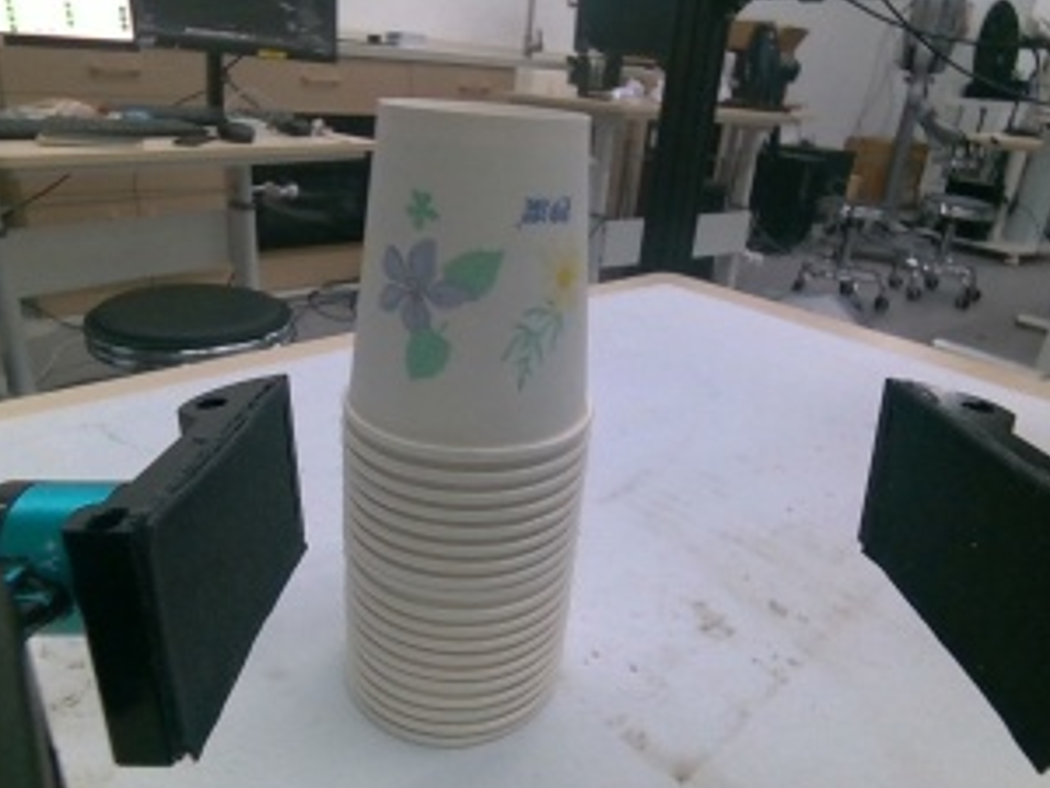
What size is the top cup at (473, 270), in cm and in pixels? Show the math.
Physical span ≈ 8.0 cm
Endpoints: (465, 447), (481, 104)
Span in pixels = √((481 − 465)² + (447 − 104)²) = 343 px
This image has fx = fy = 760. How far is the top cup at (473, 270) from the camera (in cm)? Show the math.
Depth = focal length × physical span / span in pixels = 760 × 8.0 / 343 = 17.7 cm
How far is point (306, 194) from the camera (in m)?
2.730
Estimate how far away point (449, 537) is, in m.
0.201
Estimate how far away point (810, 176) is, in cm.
358.3
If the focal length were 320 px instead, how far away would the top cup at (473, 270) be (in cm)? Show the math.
Depth = focal length × physical span / span in pixels = 320 × 8.0 / 343 = 7.5 cm
